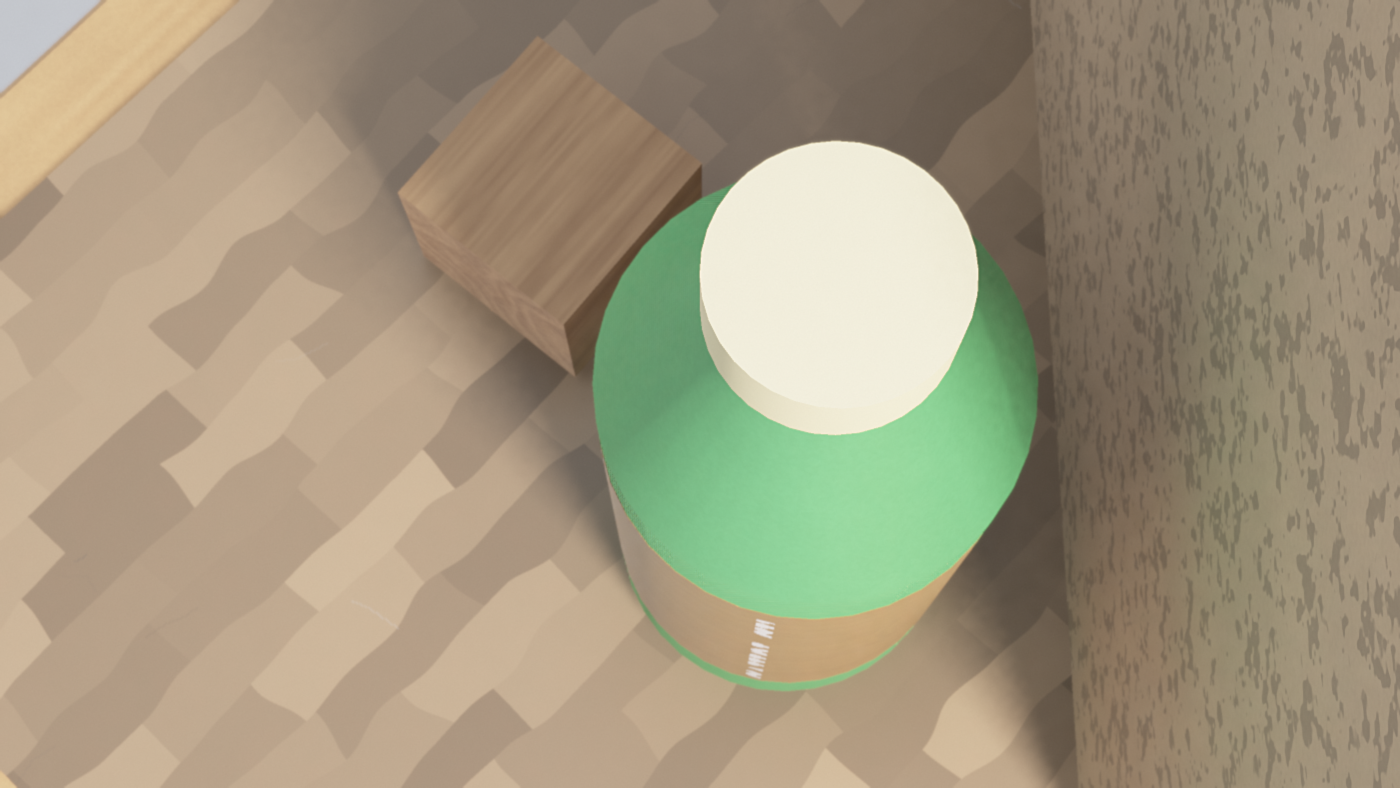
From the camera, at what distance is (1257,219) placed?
25.5 cm

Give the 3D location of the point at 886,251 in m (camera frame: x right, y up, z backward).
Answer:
(0.020, 0.015, -0.237)

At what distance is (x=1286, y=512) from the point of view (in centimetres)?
24.5

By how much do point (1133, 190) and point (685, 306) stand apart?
0.307 ft

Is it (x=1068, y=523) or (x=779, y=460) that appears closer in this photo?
(x=779, y=460)

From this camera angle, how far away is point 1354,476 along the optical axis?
0.722 feet

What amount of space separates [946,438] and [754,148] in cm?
15.8

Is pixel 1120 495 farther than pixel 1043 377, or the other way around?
pixel 1043 377

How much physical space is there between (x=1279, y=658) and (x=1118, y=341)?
97 mm

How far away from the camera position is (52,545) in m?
0.39

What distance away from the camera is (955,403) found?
0.26m

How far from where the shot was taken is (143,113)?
411 millimetres

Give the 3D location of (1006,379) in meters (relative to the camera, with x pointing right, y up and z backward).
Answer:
(0.038, 0.002, -0.272)

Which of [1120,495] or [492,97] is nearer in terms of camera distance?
[1120,495]

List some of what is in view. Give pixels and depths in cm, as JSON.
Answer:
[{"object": "block", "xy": [548, 200], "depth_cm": 36.8}]

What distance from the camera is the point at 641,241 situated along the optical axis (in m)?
0.37

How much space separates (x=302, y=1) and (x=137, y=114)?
0.123 ft

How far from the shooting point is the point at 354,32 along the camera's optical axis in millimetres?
414
